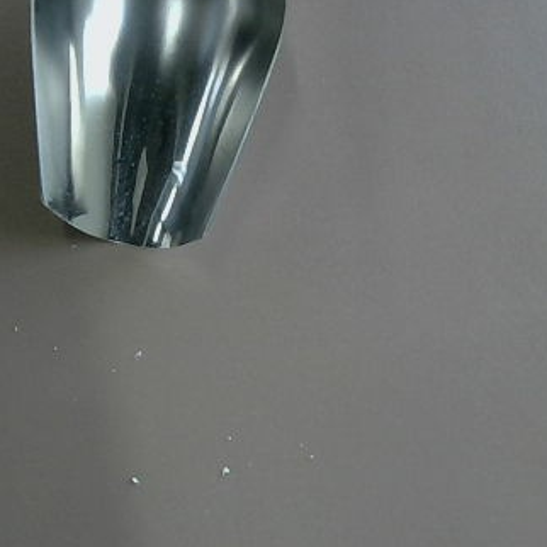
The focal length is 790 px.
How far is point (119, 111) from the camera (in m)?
0.313
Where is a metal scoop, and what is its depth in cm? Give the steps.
Pixel: (153, 70)
Edge pixels: (31, 32), (281, 32)
Apparent size = 281 − 31 = 250 px
True size ≈ 9.5 cm
Depth = focal length × true size / apparent size = 790 × 9.5 / 250 = 30.0 cm
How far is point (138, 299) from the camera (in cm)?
33.9
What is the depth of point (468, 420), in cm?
34.2
